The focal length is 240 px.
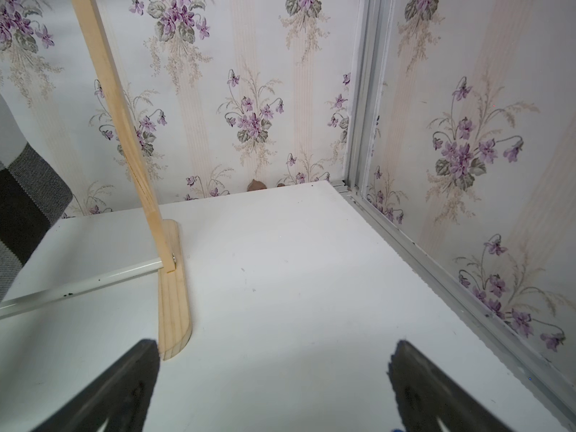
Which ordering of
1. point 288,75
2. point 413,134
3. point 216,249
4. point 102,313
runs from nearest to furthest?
point 102,313, point 216,249, point 413,134, point 288,75

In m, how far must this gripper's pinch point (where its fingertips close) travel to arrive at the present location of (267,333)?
0.153

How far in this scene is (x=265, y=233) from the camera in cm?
36.9

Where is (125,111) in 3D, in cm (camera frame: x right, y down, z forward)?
(-13.1, -7.8, 18.3)

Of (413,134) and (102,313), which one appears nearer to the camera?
(102,313)

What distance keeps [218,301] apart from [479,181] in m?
0.353

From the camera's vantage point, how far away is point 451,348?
0.761ft

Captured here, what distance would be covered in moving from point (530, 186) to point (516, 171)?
0.065 ft

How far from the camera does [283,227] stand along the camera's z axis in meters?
0.382

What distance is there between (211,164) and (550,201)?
18.85 inches

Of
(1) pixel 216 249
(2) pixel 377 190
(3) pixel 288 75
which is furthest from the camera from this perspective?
(2) pixel 377 190

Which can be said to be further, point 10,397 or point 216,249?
point 216,249

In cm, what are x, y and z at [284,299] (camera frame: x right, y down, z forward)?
(-0.5, 8.6, 27.0)

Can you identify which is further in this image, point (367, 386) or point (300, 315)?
point (300, 315)

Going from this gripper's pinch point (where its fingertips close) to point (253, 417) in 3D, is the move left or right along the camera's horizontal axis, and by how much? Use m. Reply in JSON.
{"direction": "left", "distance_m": 0.019}

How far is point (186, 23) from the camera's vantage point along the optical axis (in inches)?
14.66

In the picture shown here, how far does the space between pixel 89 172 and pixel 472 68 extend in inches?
24.20

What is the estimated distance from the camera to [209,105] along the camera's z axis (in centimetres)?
43.4

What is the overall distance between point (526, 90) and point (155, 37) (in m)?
0.493

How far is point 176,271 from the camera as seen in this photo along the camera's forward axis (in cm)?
28.3

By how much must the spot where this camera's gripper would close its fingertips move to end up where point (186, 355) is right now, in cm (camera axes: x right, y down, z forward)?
(-8.7, 6.9, 12.0)

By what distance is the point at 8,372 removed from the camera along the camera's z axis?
0.197 metres

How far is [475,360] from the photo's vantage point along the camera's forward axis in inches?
8.77

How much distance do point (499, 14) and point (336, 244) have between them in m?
0.302

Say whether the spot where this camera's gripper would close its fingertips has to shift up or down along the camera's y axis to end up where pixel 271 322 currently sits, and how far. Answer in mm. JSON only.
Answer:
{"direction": "down", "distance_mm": 51}

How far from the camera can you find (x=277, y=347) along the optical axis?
22.6 cm

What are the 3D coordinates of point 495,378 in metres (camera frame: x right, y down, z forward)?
(0.167, 0.123, 0.211)
